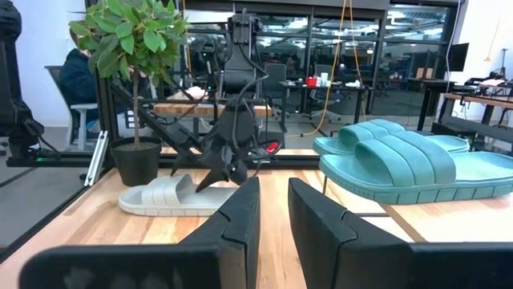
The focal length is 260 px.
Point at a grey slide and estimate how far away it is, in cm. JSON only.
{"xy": [168, 197], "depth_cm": 49.6}
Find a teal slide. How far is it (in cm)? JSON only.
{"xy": [399, 171], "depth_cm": 29.2}
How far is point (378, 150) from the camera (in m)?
0.323
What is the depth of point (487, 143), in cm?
293.9
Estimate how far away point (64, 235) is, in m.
0.452
